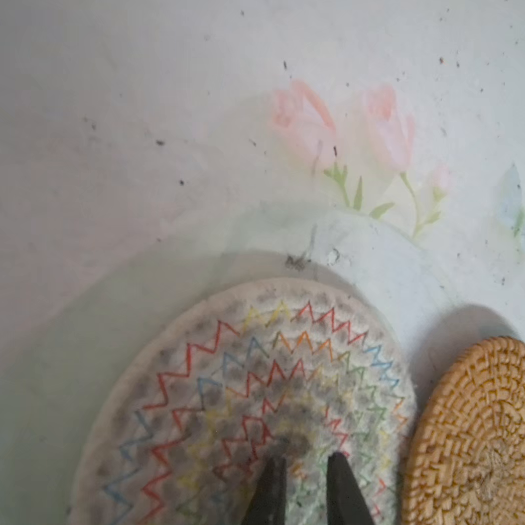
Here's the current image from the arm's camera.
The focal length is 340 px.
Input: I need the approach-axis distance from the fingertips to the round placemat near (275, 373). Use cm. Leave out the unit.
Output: 1.6
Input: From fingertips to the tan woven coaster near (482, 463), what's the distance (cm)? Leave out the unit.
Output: 9.6
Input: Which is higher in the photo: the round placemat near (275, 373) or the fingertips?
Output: the round placemat near (275, 373)
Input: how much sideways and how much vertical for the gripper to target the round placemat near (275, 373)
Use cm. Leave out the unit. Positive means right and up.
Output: -0.9, +2.2
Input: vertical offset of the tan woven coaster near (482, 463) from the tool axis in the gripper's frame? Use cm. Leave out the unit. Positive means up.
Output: -4.3
